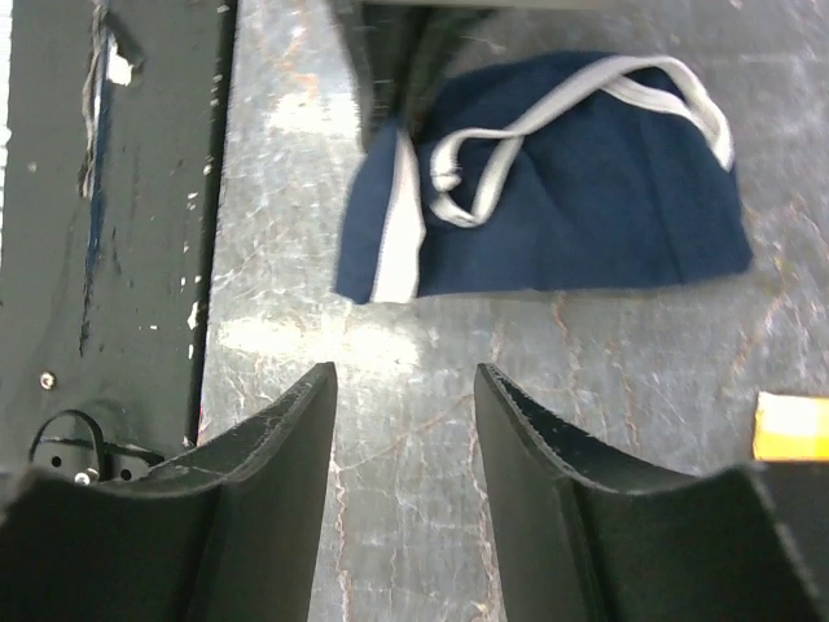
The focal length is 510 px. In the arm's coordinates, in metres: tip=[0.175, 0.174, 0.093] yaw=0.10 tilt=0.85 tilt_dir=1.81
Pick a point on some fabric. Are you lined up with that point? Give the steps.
Fabric: at (562, 169)
Going straight down, the gripper lands at: (436, 353)
Gap right in the picture ≈ 0.055 m
Gap up in the picture ≈ 0.079 m
Picture right, in the arm's axes = (cos(yaw), sin(yaw)) = (cos(0.10), sin(0.10)) = (0.995, 0.100)
Picture up, in the arm's axes = (-sin(yaw), cos(yaw)) = (-0.100, 0.995)
Move = gap right * picture right + gap up * picture up = 0.055 * (0.995, 0.100) + 0.079 * (-0.100, 0.995) = (0.047, 0.084) m
New position = tip + move = (0.175, 0.174) + (0.047, 0.084) = (0.222, 0.258) m
Length of the move = sqrt(0.047^2 + 0.084^2) = 0.096 m
Lined up (within 0.02 m)? 0.096 >= 0.02, so no
